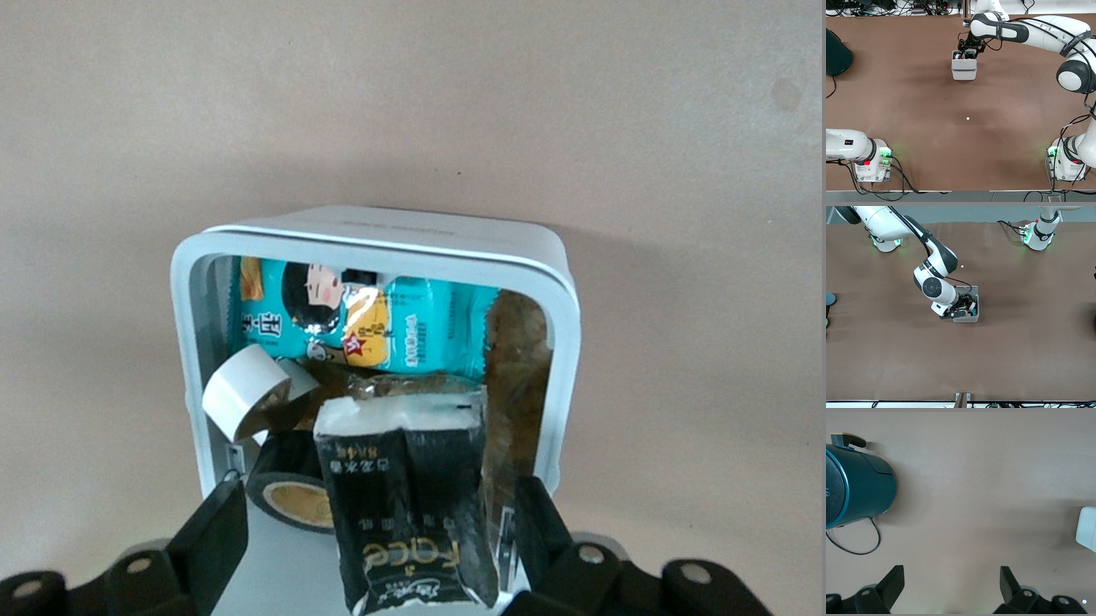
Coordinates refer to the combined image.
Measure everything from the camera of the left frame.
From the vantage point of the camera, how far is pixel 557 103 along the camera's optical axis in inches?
9.71

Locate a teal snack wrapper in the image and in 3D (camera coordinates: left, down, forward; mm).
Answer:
(366, 321), at (18, 4, 192)

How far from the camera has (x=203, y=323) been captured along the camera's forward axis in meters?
0.19

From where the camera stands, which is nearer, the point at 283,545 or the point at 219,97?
the point at 283,545

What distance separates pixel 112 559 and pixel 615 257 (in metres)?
0.49

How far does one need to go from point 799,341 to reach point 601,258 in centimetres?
10.5

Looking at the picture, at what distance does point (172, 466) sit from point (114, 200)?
207 millimetres

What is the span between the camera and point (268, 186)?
0.30 metres

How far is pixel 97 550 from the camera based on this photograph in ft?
1.47

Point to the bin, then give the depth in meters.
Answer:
(384,238), 0.175 meters

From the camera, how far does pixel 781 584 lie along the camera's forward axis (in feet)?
0.95

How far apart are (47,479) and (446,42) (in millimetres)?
481

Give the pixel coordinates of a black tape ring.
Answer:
[289, 493]

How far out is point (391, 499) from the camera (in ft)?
0.51

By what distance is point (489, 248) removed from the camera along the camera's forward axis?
6.71 inches

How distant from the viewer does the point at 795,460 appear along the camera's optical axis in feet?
0.87

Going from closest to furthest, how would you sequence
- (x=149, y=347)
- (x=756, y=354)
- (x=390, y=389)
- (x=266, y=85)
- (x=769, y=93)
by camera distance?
(x=390, y=389) → (x=769, y=93) → (x=756, y=354) → (x=266, y=85) → (x=149, y=347)

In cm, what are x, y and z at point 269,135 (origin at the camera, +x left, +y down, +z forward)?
(8.5, -10.3, 29.2)

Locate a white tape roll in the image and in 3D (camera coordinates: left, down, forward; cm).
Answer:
[245, 393], at (6.1, 3.1, 18.2)

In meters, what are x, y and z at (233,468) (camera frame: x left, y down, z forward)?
(0.078, 0.068, 0.213)

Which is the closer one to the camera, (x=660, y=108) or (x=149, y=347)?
(x=660, y=108)

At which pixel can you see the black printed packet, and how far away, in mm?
[404, 501], 155 mm
